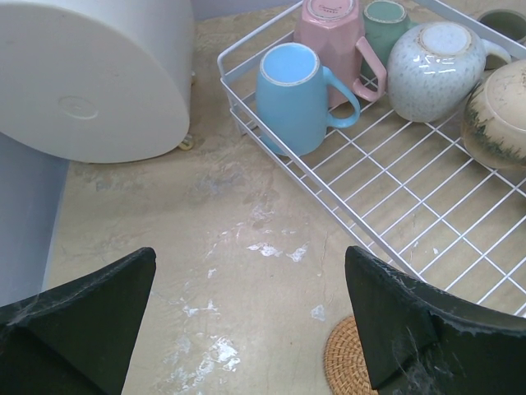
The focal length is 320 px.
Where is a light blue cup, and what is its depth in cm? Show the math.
Pixel: (292, 78)
Endpoints: (268, 127), (329, 70)
Size in the image = √((329 - 268)² + (127 - 70)²) = 83 px
Physical size ≈ 8.3 cm
Depth = focal length · physical size / size in the image = 320 · 8.3 / 83 = 32.0 cm
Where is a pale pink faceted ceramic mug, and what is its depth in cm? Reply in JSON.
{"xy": [329, 26], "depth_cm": 31.6}
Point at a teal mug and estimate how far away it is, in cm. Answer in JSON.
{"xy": [386, 20], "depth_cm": 37.6}
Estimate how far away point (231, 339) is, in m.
0.35
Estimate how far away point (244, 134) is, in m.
0.46
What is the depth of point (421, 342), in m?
0.08
